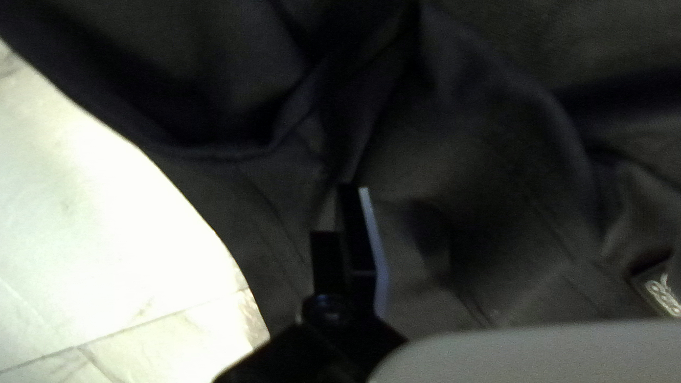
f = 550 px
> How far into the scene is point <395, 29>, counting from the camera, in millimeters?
About 151 millimeters
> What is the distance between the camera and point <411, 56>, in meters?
About 0.16 meters
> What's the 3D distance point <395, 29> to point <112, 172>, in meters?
About 0.10 meters
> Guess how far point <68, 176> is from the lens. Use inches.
About 7 inches
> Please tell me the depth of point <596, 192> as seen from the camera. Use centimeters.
About 18 centimeters
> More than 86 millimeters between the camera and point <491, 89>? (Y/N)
Y
